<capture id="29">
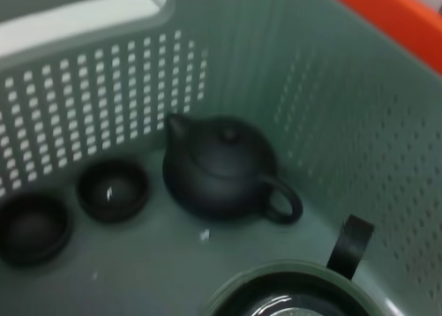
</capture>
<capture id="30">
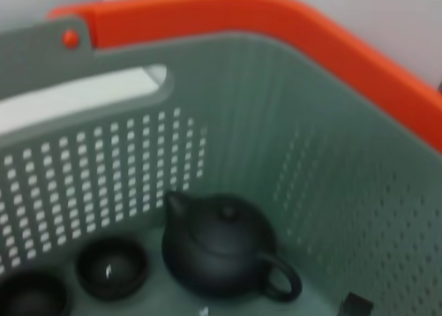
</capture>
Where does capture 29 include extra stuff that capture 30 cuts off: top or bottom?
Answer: Bottom.
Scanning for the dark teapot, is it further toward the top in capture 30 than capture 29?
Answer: No.
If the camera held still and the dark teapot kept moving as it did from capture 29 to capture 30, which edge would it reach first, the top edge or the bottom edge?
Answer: The bottom edge.
